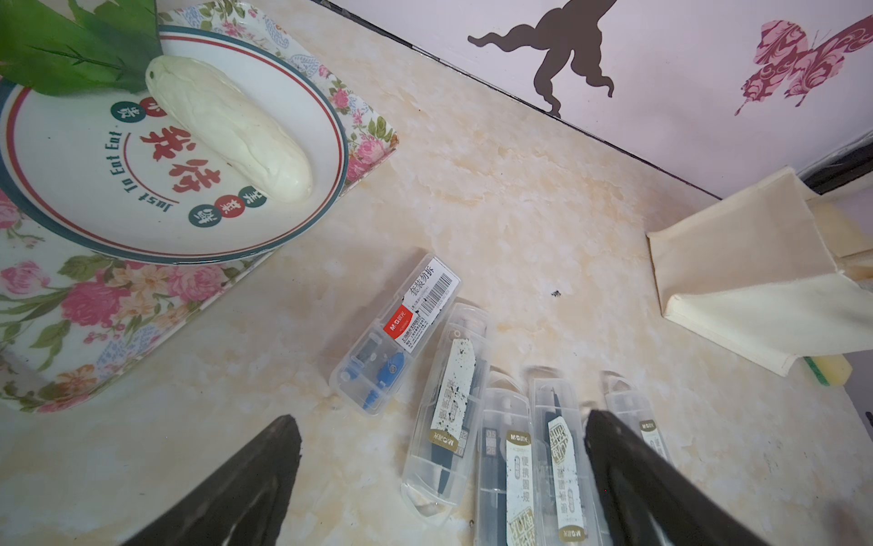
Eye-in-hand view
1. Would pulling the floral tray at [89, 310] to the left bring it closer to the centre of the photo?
no
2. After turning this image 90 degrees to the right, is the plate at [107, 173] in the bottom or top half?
top
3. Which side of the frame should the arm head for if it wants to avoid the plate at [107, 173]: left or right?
right
